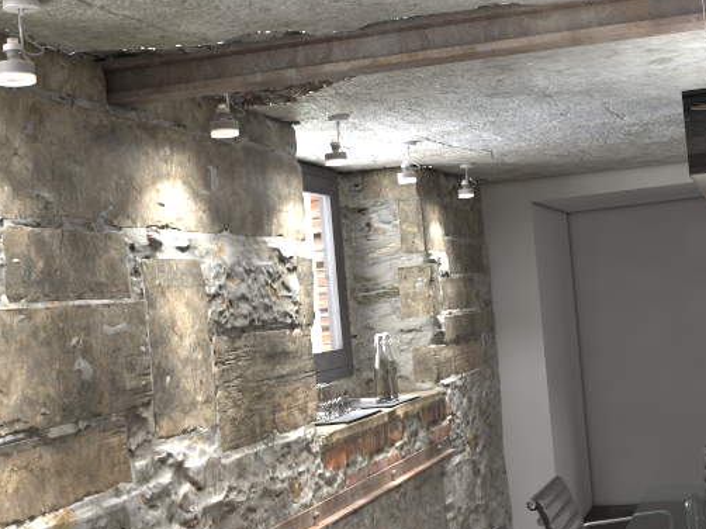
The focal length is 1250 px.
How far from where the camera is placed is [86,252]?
3.01 m

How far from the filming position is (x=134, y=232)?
325 centimetres

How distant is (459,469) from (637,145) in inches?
71.0

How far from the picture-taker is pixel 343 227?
597 cm

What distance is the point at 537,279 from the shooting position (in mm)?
7139

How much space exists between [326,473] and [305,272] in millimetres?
701

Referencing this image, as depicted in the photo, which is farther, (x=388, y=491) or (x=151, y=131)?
(x=388, y=491)

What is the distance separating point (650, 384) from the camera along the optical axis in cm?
826

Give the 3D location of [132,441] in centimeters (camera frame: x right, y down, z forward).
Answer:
(-54, 44, 315)

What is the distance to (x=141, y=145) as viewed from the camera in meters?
3.32

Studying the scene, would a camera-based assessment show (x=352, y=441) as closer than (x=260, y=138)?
No

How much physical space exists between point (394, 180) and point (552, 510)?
2.35 meters

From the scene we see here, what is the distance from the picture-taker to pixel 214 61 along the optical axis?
3.15 metres

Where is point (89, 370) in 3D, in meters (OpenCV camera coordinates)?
(-0.61, 0.25, 2.96)

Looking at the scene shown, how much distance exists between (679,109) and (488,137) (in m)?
0.82

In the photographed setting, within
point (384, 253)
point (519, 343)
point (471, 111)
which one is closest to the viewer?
point (471, 111)

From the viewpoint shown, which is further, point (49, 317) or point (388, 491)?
point (388, 491)

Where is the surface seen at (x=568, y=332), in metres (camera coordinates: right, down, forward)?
(1.41, 0.45, 8.05)

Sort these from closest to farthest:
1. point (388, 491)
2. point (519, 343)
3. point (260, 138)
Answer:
point (260, 138) → point (388, 491) → point (519, 343)

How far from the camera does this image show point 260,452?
151 inches

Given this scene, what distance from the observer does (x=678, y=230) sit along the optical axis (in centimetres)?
820

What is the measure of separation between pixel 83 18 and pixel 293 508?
1898mm

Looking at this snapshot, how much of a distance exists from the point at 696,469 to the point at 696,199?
5.93ft
